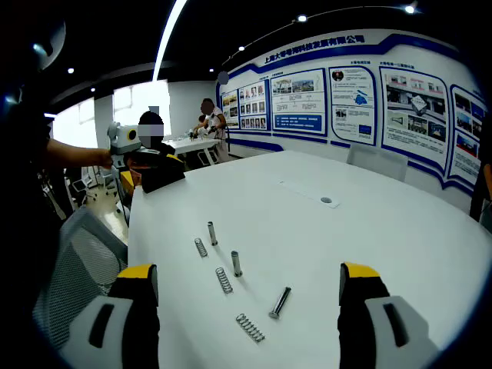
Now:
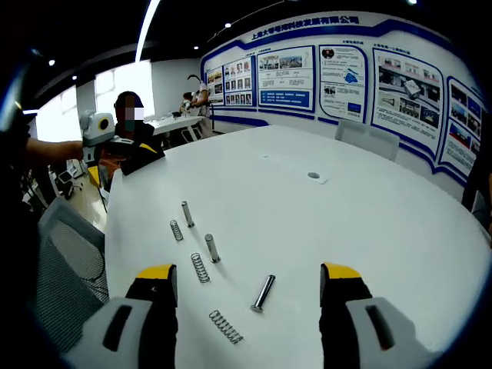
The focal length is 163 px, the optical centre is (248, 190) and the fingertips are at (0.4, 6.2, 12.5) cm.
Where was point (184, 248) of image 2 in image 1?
[209, 263]
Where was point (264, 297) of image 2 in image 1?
[281, 306]
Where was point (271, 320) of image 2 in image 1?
[288, 325]
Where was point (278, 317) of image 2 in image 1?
[294, 323]
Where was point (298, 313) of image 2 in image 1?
[313, 319]
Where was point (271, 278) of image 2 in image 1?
[288, 290]
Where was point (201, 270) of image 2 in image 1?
[225, 282]
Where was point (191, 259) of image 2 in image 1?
[216, 273]
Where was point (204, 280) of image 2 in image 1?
[227, 291]
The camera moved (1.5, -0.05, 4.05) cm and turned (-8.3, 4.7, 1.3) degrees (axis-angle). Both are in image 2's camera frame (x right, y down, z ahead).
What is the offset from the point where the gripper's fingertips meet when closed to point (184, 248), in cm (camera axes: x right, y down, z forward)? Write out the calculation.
In image 1: (209, 263)
Lens distortion: too large to triangulate
Depth by eye ≈ 26.3 cm
Right of the camera ≈ -11.5 cm
Down from the camera ≈ 10.5 cm
From the fingertips = (right, down, depth) - fingertips = (-11.5, 10.5, 26.3) - (0.4, 6.2, 12.5) = (-11.9, 4.3, 13.8) cm
Would the fingertips close on that exact spot? no
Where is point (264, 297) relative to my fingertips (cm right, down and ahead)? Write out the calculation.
In image 1: (281, 306)
Lens distortion: too large to triangulate
Depth by eye ≈ 18.1 cm
Right of the camera ≈ 2.1 cm
Down from the camera ≈ 14.3 cm
From the fingertips = (right, down, depth) - fingertips = (2.1, 14.3, 18.1) - (0.4, 6.2, 12.5) = (1.7, 8.1, 5.6) cm
Would the fingertips close on that exact spot? no
